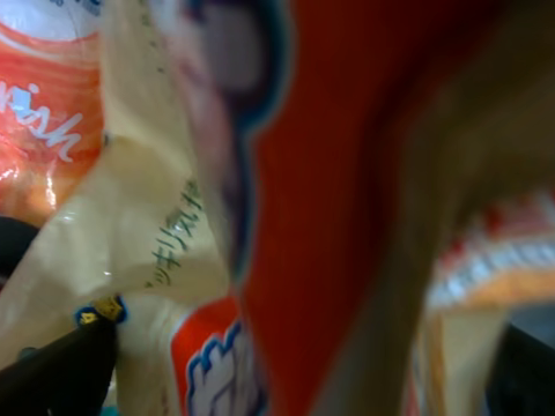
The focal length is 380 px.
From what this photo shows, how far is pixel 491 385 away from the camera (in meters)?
0.079

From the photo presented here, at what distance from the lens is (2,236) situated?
11.5 cm

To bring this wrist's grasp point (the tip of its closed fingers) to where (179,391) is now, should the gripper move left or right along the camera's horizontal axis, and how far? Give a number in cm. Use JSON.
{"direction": "left", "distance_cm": 2.5}

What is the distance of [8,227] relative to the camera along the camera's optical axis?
0.115 m

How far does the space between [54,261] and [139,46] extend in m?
0.057

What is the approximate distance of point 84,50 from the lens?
101mm

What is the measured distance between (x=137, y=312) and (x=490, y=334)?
0.082 metres

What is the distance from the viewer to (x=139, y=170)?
99mm

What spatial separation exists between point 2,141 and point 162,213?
4.8 centimetres

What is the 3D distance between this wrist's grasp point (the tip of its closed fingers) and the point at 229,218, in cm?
3.5

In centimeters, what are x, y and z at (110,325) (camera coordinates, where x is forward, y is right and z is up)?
(9.5, -4.2, -2.9)

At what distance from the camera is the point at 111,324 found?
96mm

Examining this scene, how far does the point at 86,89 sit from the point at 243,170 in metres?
0.048

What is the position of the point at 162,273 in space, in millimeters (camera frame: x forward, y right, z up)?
(93, -28, -16)

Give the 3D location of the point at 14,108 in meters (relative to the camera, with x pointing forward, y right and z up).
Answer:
(0.105, -0.072, 0.027)

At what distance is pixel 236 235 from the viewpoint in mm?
97

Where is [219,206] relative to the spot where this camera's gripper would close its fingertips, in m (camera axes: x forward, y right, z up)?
(0.002, -0.018, 0.034)

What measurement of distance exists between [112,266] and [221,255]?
0.086ft

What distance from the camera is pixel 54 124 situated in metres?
0.105

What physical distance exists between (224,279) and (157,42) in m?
0.062

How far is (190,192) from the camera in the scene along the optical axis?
0.097 m
